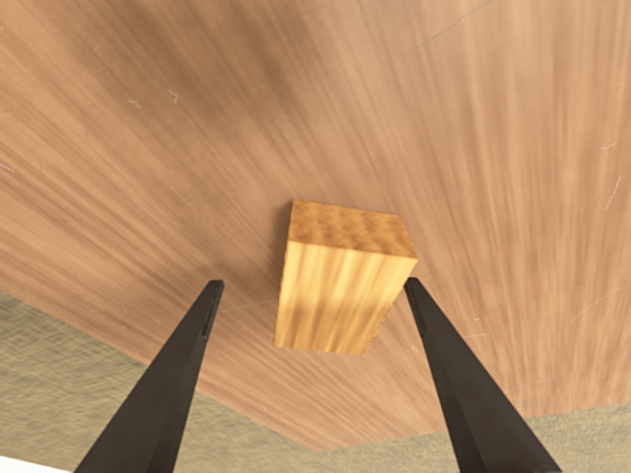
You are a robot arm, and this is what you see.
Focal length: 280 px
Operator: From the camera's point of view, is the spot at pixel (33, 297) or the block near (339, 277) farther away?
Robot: The spot at pixel (33, 297).
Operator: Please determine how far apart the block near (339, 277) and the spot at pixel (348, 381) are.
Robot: Approx. 17.0 cm.
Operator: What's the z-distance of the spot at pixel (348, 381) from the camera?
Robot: Approx. 24.1 cm.
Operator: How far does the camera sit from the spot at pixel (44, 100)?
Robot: Approx. 9.9 cm.
